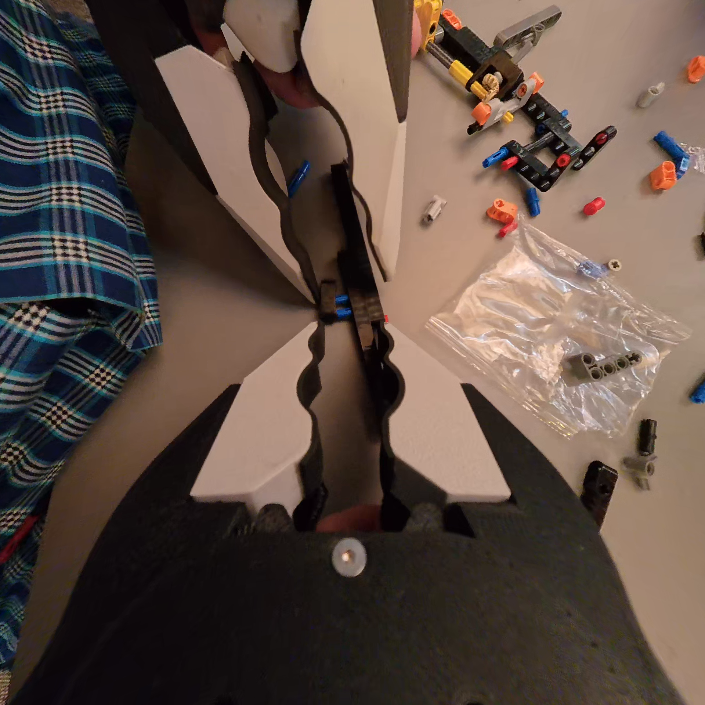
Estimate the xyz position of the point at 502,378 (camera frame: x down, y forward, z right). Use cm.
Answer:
(1.3, 15.6, 7.9)

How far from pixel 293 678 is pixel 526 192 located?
226mm

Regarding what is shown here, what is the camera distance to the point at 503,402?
0.153 metres

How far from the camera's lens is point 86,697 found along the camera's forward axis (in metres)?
0.036

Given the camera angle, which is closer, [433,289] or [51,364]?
[51,364]

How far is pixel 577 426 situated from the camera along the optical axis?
0.151 meters

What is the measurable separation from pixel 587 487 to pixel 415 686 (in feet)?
0.494

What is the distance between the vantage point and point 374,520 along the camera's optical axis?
5.46 inches

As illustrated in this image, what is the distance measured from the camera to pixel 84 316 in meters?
0.096

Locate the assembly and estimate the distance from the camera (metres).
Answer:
[364, 304], 0.157 metres

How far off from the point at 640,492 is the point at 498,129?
0.223 meters

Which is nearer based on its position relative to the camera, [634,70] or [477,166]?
[477,166]

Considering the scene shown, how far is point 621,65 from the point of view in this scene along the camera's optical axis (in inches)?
8.12

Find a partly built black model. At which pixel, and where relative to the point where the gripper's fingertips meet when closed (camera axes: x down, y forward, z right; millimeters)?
(557, 135), offset (-117, 28, 124)

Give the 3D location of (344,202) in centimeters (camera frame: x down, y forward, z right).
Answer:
(-8.7, 17.1, -0.5)

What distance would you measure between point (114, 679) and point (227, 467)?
34 mm

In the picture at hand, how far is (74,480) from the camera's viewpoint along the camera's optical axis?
138 millimetres

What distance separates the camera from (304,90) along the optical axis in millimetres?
133

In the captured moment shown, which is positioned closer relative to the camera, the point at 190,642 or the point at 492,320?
the point at 190,642
